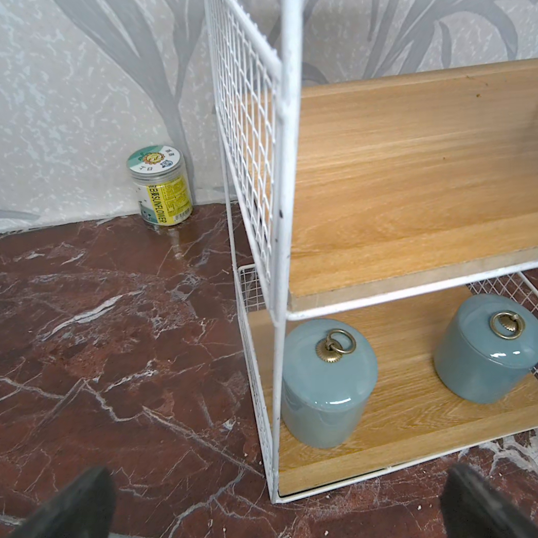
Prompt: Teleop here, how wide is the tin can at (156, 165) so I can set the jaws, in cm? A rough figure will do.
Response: 7

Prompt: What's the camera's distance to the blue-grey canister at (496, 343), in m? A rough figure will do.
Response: 0.30

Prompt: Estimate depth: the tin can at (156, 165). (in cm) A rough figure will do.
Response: 49

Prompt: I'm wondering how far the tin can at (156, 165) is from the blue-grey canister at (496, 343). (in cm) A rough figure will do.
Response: 46

